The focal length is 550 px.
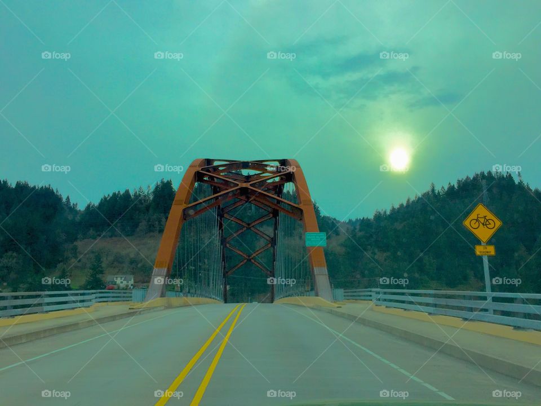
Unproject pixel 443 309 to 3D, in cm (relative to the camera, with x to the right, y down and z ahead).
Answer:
(544, 335, 1736)

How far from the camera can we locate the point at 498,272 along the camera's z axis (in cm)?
7662

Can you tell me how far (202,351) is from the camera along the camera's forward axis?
11.9 meters

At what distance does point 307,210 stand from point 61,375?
130ft

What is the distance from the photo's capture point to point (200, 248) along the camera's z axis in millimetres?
63500

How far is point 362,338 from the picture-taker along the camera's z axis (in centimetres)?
1479

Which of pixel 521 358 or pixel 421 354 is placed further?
pixel 421 354

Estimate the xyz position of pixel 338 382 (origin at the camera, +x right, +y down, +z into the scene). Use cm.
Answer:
(99, 260, 803)

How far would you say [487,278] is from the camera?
1469 cm

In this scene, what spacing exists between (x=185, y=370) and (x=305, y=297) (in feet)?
104

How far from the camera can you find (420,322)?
1770 cm

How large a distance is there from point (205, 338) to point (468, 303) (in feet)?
23.3

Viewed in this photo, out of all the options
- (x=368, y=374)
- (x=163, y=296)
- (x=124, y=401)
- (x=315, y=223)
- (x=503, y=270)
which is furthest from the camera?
(x=503, y=270)

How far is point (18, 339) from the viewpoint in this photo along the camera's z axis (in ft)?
46.3

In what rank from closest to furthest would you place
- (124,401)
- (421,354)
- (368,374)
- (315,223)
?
(124,401) → (368,374) → (421,354) → (315,223)

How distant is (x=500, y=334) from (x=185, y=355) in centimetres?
712

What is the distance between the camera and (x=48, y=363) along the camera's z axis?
33.9ft

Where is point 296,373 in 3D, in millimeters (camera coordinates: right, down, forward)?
(411, 2727, 8875)

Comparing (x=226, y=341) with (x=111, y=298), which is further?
(x=111, y=298)

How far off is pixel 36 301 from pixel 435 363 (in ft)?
49.9

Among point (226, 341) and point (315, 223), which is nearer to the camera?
point (226, 341)

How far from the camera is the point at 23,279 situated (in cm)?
7444

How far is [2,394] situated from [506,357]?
778 centimetres
